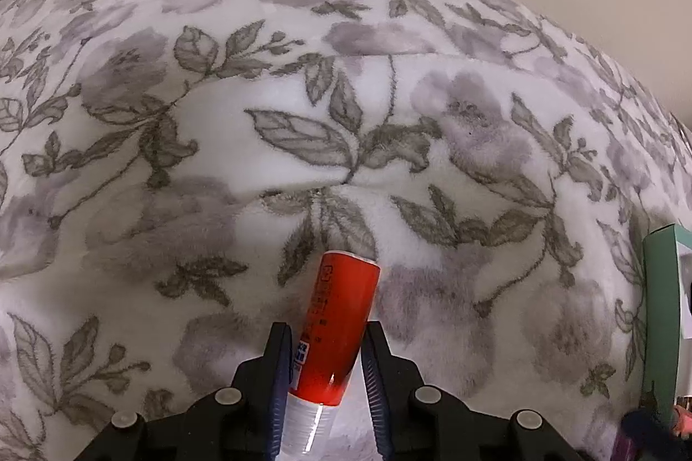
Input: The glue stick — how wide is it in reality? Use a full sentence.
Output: The width across the glue stick works out to 0.8 inches.
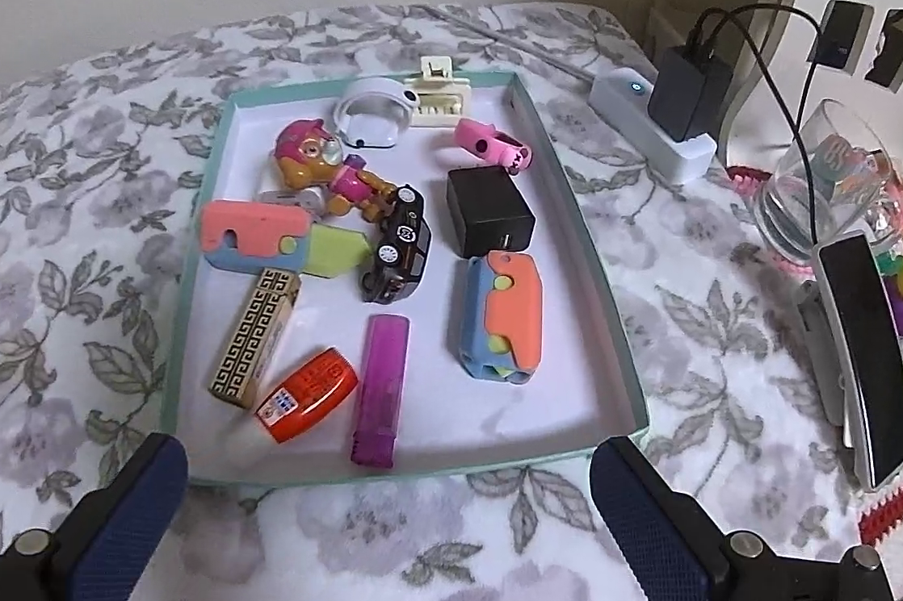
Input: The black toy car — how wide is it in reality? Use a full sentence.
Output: The width across the black toy car works out to 1.1 inches.
